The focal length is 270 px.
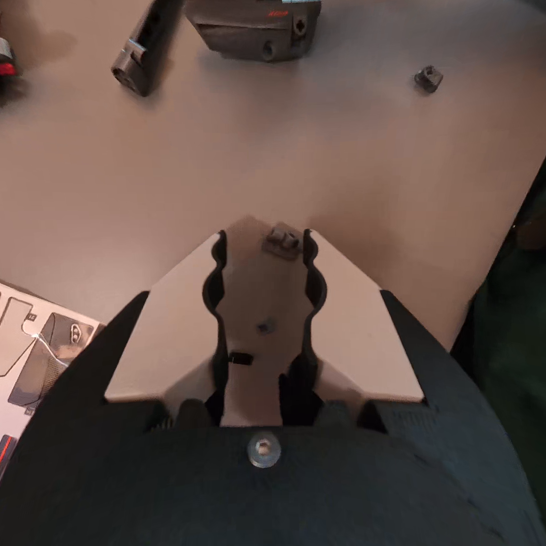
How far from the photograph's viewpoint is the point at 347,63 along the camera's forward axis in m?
0.16

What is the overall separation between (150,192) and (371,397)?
0.490 feet

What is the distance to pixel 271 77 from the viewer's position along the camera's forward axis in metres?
0.15

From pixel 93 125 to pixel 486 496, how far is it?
7.97 inches

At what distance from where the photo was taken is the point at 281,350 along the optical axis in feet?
0.59

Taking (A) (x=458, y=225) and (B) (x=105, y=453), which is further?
(A) (x=458, y=225)

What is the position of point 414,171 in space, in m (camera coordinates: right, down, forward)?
(0.094, -0.068, 0.178)

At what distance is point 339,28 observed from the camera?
0.16m

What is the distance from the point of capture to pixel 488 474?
52 millimetres

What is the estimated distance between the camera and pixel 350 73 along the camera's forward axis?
0.16m

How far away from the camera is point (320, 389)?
0.07 metres

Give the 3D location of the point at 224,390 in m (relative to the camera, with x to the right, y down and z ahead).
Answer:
(-0.032, 0.075, 0.177)

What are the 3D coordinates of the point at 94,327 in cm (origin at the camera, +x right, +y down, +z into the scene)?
(-10.6, 3.2, 15.8)

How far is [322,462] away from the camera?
49 mm

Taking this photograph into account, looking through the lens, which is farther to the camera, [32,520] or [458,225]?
[458,225]

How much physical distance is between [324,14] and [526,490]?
21.7cm

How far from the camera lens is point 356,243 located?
0.18 metres

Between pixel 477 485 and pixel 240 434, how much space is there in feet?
0.14

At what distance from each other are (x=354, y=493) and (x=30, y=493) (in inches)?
2.19
